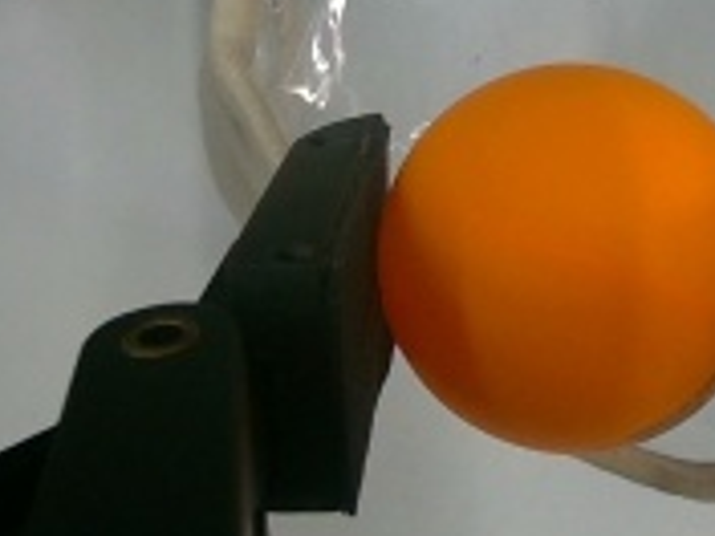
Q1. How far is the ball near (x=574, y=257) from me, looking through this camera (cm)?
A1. 8.6 centimeters.

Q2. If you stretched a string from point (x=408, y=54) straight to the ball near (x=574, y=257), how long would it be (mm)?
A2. 257 millimeters.

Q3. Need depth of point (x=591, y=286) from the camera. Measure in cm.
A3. 8.5 centimeters.

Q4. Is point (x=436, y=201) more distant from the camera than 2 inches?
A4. Yes.

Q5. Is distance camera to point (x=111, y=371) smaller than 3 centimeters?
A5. No.

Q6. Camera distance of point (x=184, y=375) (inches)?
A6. 2.8 inches.

